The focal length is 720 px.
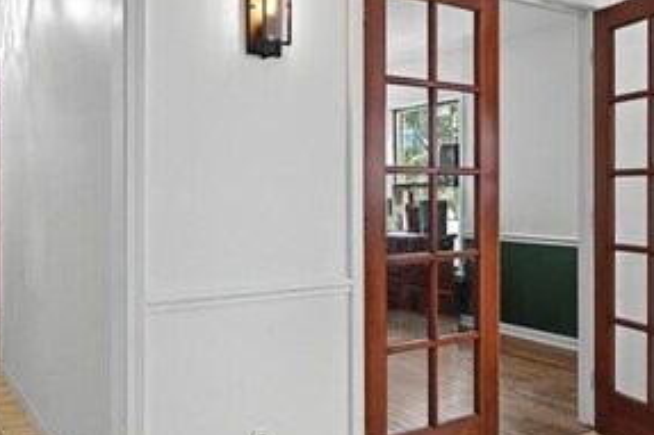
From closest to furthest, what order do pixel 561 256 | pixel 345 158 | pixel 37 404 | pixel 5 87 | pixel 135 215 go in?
1. pixel 135 215
2. pixel 345 158
3. pixel 37 404
4. pixel 5 87
5. pixel 561 256

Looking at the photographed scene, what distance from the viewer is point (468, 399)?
10.8ft

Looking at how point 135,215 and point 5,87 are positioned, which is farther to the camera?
point 5,87

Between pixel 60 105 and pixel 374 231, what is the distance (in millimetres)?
1609

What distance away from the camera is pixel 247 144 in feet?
8.41

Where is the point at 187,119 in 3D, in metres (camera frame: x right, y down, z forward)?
(-0.47, -0.33, 2.43)

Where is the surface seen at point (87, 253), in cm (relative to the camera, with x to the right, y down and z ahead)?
(-98, 15, 296)

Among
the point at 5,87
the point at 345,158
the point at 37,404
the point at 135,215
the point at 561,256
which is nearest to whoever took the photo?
the point at 135,215

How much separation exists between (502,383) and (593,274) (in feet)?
4.08

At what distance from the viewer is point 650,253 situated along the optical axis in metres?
3.31

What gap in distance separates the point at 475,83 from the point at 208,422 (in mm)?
1842

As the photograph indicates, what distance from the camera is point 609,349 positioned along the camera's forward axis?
370 cm

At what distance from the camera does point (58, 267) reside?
342cm

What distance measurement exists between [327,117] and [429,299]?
0.94 m

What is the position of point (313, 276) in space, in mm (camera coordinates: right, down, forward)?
(-52, 224, 2732)

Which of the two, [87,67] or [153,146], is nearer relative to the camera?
[153,146]

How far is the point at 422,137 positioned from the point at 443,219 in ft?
1.33

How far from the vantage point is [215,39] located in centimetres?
249

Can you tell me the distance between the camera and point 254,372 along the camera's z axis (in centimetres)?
261

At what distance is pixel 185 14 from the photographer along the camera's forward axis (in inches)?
95.2

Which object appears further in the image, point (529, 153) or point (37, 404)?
point (529, 153)

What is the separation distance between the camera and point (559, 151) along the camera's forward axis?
5.94m

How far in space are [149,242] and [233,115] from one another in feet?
1.77
